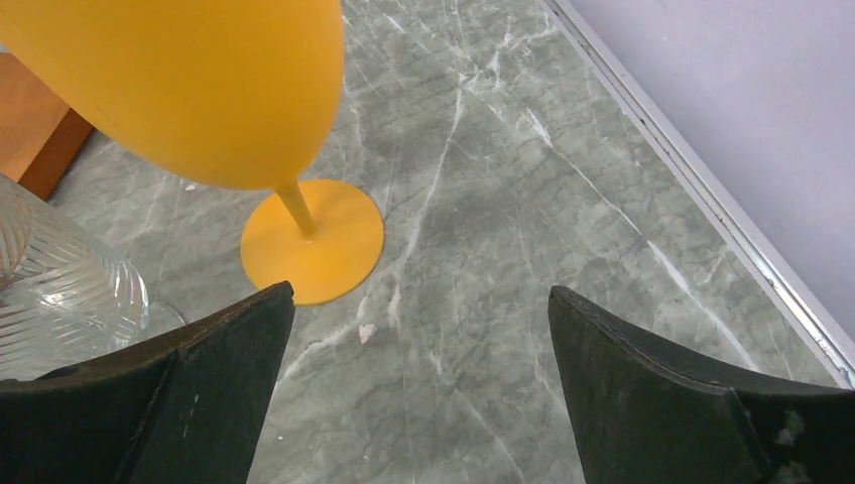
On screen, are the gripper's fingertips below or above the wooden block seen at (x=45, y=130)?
below
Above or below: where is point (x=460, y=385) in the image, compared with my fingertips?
below
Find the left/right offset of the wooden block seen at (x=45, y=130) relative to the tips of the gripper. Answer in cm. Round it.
21 to the left
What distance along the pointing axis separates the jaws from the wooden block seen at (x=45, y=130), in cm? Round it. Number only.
12
